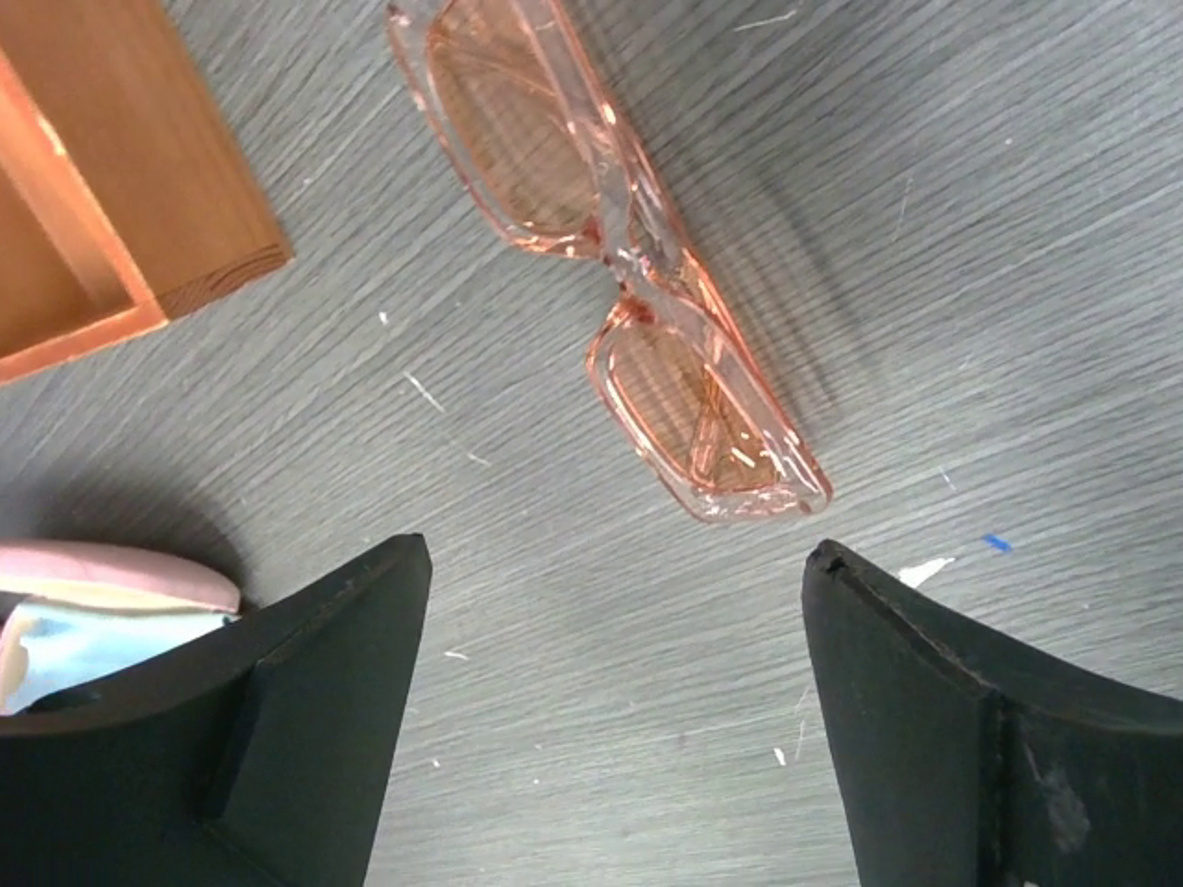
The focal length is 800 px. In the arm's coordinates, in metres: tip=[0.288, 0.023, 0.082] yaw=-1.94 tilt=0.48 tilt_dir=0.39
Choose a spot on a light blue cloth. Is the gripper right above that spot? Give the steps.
Light blue cloth: at (82, 642)
Going straight down, the gripper lands at: (704, 394)
Gap right in the image: about -0.269 m
Gap up in the image: about -0.156 m
Image right, in the arm's axes = (cos(yaw), sin(yaw)) = (cos(-1.94), sin(-1.94)) = (-0.361, -0.933)
Image up, in the arm's axes = (-sin(yaw), cos(yaw)) = (0.933, -0.361)
Move = gap right * image right + gap up * image up = -0.269 * (-0.361, -0.933) + (-0.156) * (0.933, -0.361) = (-0.048, 0.307) m
New position = tip + move = (0.288, 0.023) + (-0.048, 0.307) = (0.240, 0.330) m
Length of the move = sqrt((-0.048)^2 + 0.307^2) = 0.311 m
Lined up (within 0.02 m)? 0.311 >= 0.02, so no
